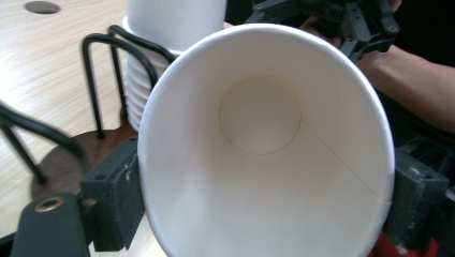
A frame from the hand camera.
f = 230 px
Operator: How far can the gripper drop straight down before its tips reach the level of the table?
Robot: 14.3cm
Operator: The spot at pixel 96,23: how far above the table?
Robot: 0.0cm
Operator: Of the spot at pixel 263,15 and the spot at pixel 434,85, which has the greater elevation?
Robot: the spot at pixel 263,15
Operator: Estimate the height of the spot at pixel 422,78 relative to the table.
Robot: 12.3cm
